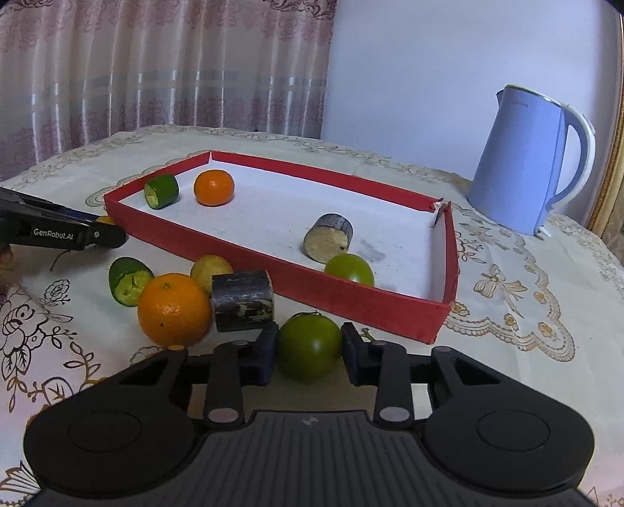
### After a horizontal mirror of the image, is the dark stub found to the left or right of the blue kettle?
right

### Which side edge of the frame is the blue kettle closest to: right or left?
right

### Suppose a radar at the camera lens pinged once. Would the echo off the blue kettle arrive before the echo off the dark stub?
no

